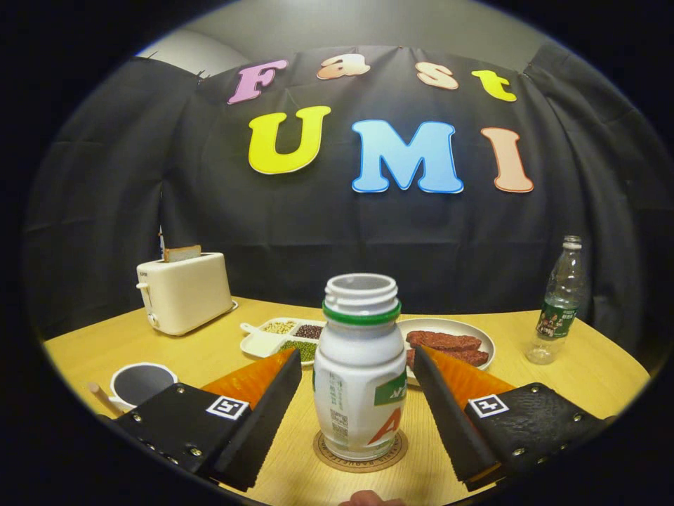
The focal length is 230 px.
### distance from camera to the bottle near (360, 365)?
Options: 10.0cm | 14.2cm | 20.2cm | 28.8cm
10.0cm

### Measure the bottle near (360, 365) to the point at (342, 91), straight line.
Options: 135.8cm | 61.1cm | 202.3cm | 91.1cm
91.1cm

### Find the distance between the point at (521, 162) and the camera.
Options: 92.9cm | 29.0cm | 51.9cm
51.9cm

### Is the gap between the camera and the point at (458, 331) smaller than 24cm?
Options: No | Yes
No

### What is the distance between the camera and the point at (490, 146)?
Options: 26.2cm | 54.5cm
54.5cm

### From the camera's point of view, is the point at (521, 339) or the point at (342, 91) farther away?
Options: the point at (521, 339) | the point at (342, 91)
the point at (342, 91)

